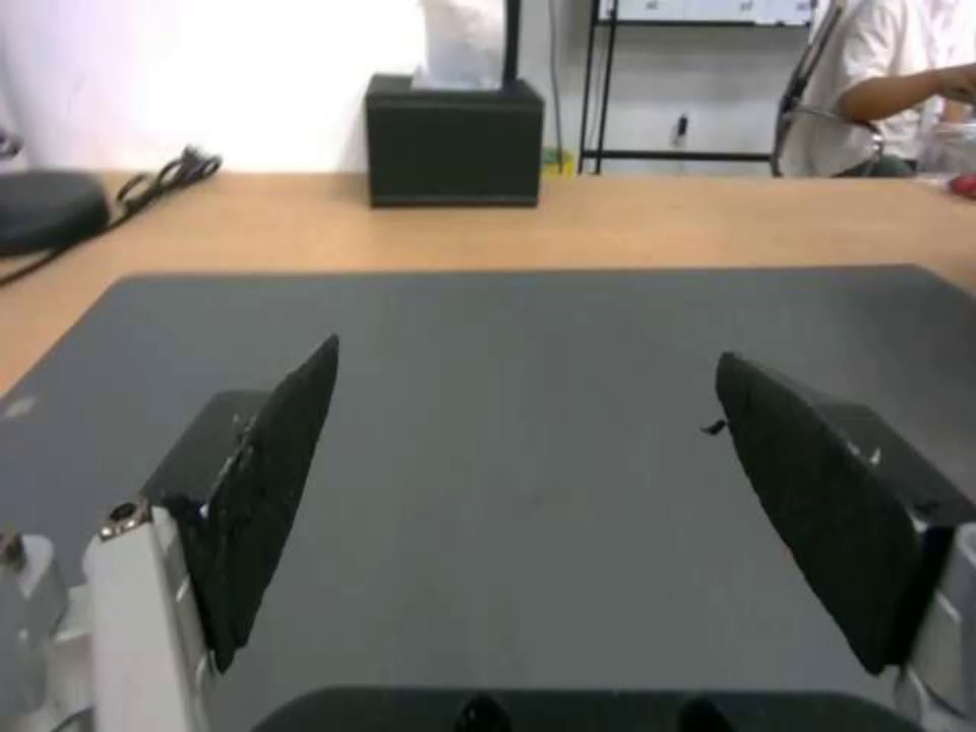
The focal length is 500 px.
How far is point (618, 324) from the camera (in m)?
0.411
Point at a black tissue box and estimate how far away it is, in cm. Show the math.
Pixel: (445, 148)
Edge pixels: (367, 140), (541, 140)
Apparent span = 541 - 367 = 174 px
Actual span ≈ 19.8 cm
Distance = focal length × actual span / apparent span = 500 × 19.8 / 174 = 56.9 cm
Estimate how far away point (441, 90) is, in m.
0.573
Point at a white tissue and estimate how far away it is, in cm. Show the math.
Pixel: (473, 57)
Edge pixels: (427, 43), (504, 45)
Apparent span = √((504 - 427)² + (45 - 43)²) = 77 px
Actual span ≈ 8.8 cm
Distance = focal length × actual span / apparent span = 500 × 8.8 / 77 = 57.1 cm
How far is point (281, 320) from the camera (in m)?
0.397
